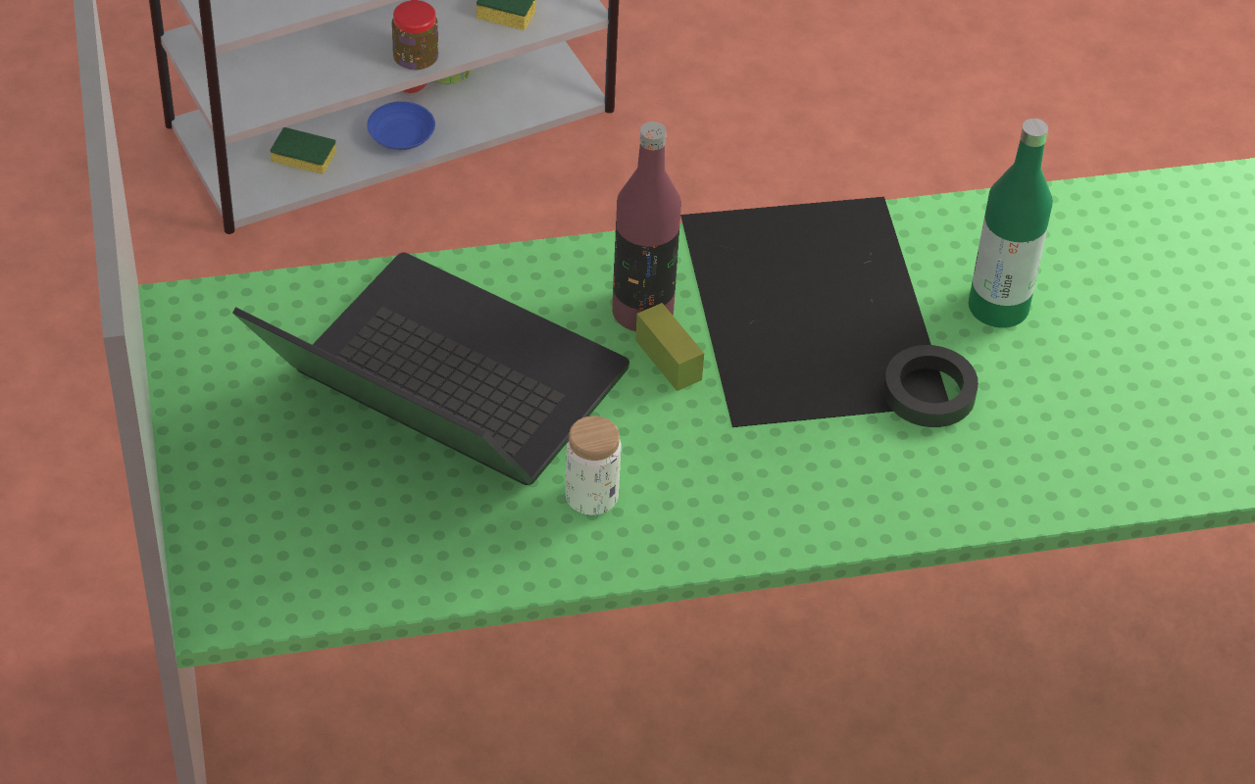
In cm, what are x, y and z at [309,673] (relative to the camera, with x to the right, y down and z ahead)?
(-45.5, 40.3, 380.8)

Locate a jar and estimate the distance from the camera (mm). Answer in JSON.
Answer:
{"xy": [592, 465], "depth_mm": 2983}

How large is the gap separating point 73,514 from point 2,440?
0.19 meters

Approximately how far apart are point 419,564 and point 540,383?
0.30 m

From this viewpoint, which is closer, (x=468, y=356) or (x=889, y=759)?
(x=468, y=356)

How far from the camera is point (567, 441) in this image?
300.5 cm

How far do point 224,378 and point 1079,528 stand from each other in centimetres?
102.3

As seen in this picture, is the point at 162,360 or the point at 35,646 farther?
the point at 35,646

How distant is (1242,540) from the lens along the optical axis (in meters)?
4.03

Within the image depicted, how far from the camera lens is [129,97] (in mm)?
4588

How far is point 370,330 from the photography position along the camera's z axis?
321.5cm

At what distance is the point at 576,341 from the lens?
10.554 ft

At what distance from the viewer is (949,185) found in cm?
451.5

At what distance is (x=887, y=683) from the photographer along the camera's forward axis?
3.83m

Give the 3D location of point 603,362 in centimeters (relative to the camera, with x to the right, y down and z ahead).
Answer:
(-2.9, -3.6, 319.6)

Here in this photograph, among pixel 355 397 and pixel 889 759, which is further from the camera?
pixel 889 759

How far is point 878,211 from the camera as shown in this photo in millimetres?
3398

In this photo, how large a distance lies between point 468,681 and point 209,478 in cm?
84.0

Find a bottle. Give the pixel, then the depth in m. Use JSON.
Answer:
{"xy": [1013, 235], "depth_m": 3.153}
